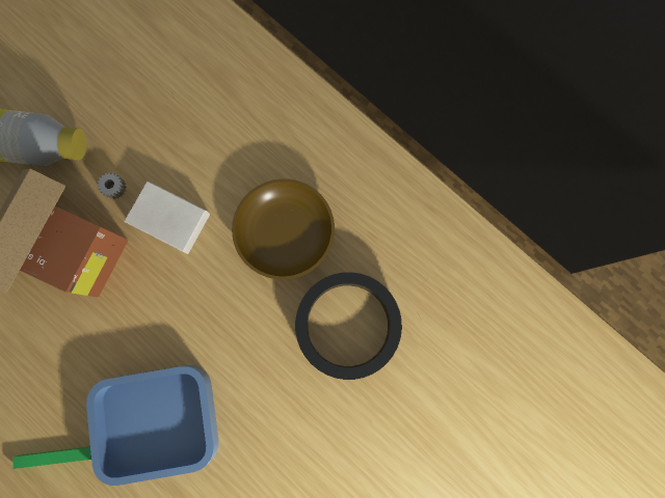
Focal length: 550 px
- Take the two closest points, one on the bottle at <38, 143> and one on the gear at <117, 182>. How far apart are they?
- 2.5 centimetres
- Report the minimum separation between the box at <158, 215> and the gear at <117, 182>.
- 2.1 centimetres
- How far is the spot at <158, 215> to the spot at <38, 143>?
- 12.4 centimetres
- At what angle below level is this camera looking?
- 81°
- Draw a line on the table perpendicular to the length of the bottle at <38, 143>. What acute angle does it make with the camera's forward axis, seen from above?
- 7°
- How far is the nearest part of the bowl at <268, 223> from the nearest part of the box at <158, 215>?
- 2.7 centimetres
